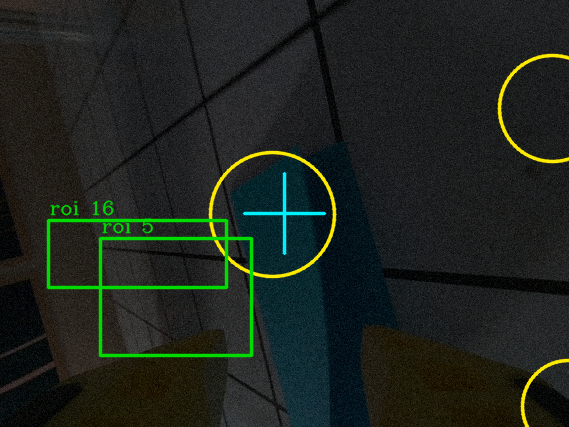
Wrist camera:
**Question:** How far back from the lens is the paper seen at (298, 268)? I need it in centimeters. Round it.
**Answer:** The depth is 17 cm.

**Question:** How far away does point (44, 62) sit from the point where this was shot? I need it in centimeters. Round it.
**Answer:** About 64 cm.

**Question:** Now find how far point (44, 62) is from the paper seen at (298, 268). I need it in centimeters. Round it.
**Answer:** Estimated: 73 cm.

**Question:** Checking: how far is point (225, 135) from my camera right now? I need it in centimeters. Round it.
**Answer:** 20 cm, roughly.

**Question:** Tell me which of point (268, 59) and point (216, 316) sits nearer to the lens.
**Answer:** Point (268, 59).

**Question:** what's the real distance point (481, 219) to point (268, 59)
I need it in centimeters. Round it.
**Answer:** Roughly 11 cm in a straight line.

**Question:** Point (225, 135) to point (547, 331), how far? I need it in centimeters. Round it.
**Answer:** That's roughly 17 cm.

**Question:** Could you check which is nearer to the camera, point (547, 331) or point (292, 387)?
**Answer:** Point (547, 331) sits closer.

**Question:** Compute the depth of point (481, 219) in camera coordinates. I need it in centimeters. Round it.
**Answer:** That's 10 cm.

